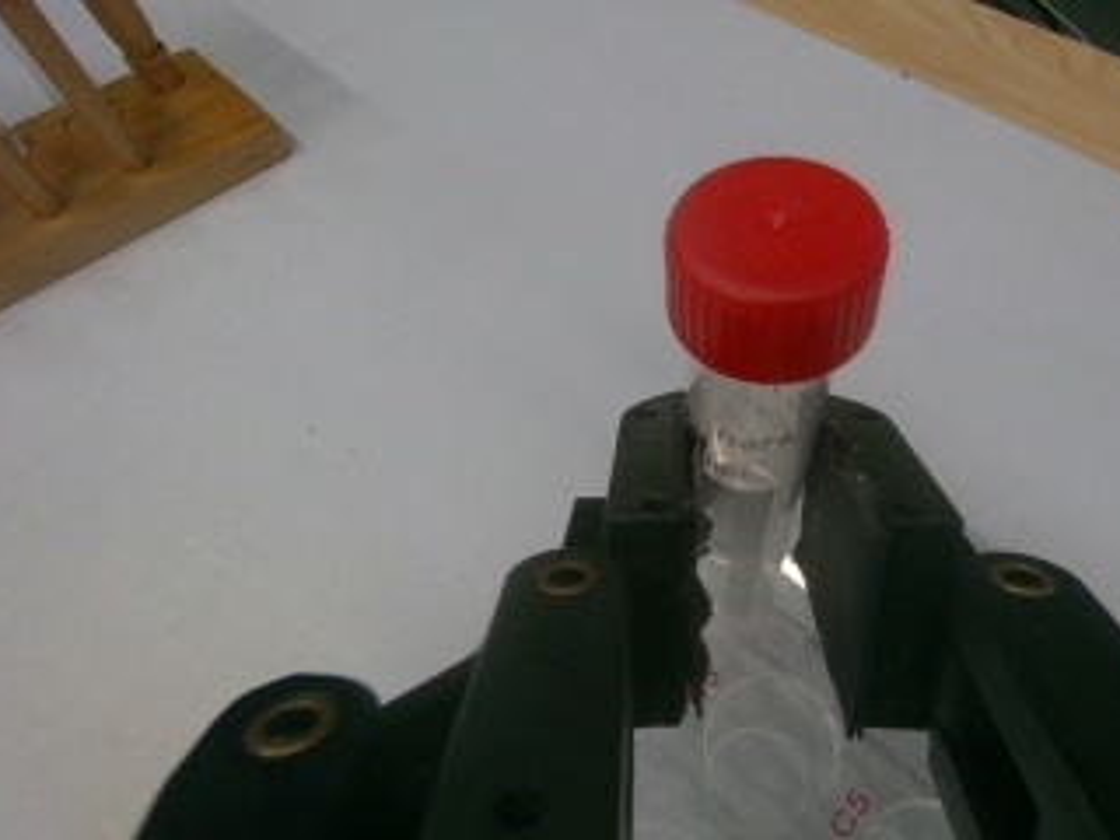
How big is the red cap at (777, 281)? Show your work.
Actual size ≈ 1.8 cm
Opposite edges: (777, 159), (777, 383)
Size in the image = 383 - 159 = 224 px
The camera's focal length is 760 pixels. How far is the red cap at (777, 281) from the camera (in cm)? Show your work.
Distance = focal length × actual size / size in the image = 760 × 1.8 / 224 = 6.1 cm
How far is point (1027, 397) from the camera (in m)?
0.21
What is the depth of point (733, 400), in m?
0.08
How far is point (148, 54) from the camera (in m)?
0.27
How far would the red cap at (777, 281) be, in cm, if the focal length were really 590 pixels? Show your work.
Distance = focal length × actual size / size in the image = 590 × 1.8 / 224 = 4.7 cm
